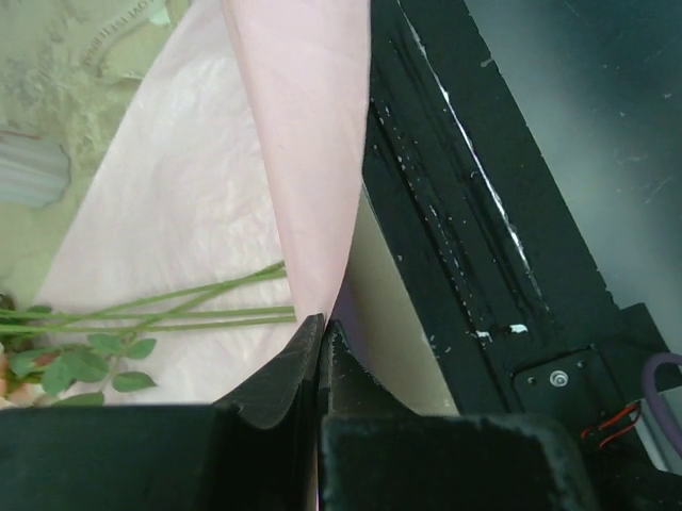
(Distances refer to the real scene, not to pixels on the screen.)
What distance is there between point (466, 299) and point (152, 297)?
311mm

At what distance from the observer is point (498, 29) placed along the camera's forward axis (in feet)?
1.179

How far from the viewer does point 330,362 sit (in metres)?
0.101

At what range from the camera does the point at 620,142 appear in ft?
1.081

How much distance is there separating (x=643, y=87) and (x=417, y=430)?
403 mm

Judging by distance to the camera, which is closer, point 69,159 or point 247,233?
point 247,233

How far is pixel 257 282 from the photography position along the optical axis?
410 mm

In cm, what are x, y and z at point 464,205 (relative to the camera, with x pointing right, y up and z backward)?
(10.1, 4.6, -36.2)

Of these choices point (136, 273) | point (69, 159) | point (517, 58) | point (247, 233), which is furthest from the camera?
point (69, 159)

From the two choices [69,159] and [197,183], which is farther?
[69,159]

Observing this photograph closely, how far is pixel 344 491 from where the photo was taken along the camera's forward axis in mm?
30

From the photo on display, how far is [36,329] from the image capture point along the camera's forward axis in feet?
1.394

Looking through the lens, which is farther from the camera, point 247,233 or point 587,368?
point 247,233

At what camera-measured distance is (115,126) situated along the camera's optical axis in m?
0.469

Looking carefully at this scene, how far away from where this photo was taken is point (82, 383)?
1.411 feet

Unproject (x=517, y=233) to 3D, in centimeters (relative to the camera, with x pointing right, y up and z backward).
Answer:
(14.2, 2.1, -34.7)

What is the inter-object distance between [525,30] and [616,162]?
0.448 ft

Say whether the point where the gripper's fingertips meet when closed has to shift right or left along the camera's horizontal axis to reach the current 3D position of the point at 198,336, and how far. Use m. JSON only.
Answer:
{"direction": "left", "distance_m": 0.144}

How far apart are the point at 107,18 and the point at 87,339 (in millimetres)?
370

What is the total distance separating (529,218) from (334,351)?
289 mm

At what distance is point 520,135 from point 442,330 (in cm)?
17.9

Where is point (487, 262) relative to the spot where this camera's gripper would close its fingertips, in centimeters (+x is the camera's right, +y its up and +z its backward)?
(12.7, 2.1, -20.6)

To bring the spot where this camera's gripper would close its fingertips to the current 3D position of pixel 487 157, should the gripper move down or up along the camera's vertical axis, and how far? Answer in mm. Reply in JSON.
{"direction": "up", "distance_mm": 112}

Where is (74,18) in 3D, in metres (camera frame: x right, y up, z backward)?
(-0.330, 0.290, -0.496)

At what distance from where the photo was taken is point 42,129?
1.632 ft

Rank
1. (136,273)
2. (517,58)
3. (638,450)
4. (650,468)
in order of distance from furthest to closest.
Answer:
(136,273)
(517,58)
(638,450)
(650,468)

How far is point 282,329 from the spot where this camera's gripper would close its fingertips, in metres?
0.261
